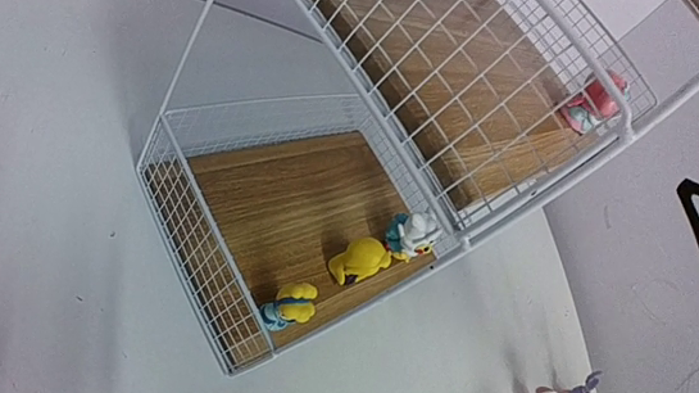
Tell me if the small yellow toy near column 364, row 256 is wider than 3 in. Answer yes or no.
no

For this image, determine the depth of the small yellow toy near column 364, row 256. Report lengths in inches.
From the lens, the small yellow toy near column 364, row 256 is about 15.0 in away.

